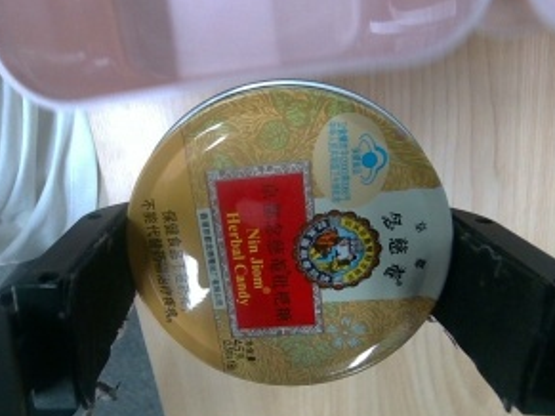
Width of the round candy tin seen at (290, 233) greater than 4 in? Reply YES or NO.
NO
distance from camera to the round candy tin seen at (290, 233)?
8.3 cm
